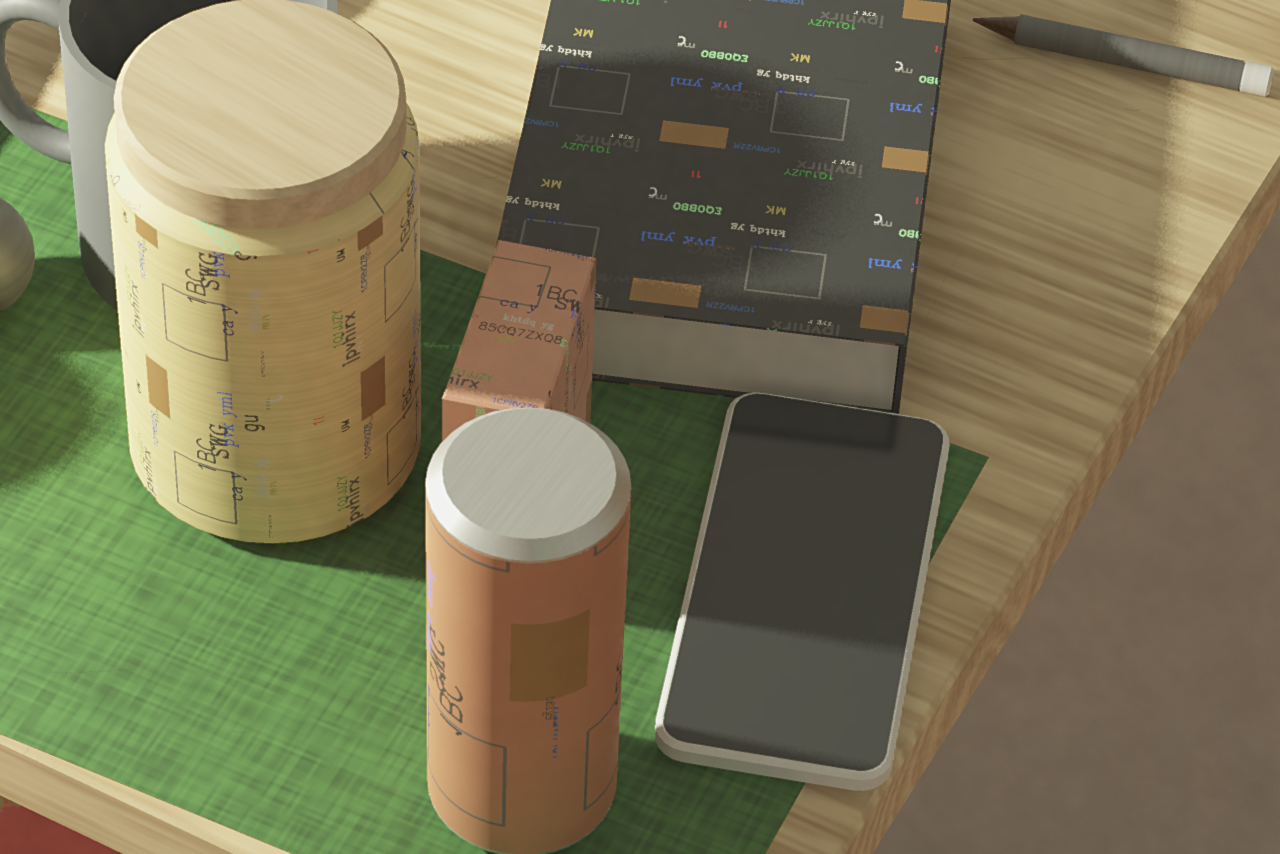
Operator: Please report the distance between the lens and the pen at (1133, 53). Answer in feet.
Robot: 4.5
Operator: Is the spot at (128, 411) less than 6 ft from the camera? Answer yes or no.
Robot: yes
Operator: How far is the phone at (804, 593) from me, looking through this camera? Answer in feet.
Robot: 4.0
Operator: How far away from the viewer does the jar at (267, 269) sit? Answer in feet.
Robot: 3.8
